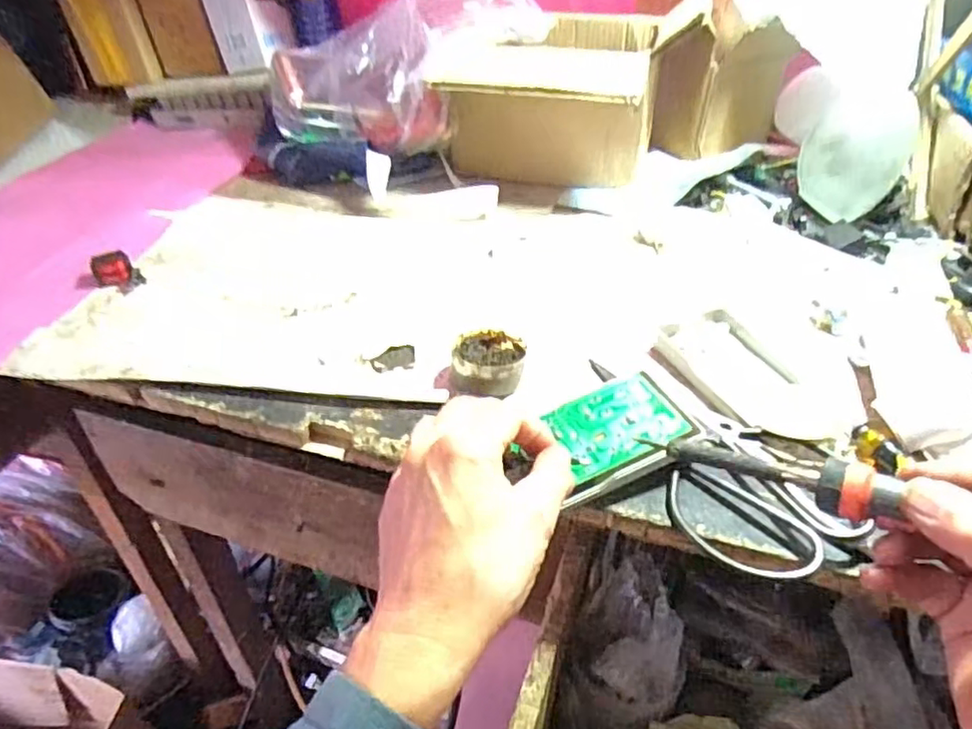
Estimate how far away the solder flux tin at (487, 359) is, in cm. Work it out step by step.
Edges: (449, 365), (524, 365)
True size ≈ 5.3 cm
Size in pixels = 524 − 449 = 75 px
Focal length ≈ 640 px
Distance = focal length × true size / size in pixels = 640 × 5.3 / 75 = 45.2 cm
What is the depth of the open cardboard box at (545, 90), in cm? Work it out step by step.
Edges: (428, 81), (651, 81)
True size ≈ 23.8 cm
Size in pixels = 651 − 428 = 223 px
Distance = focal length × true size / size in pixels = 640 × 23.8 / 223 = 68.3 cm
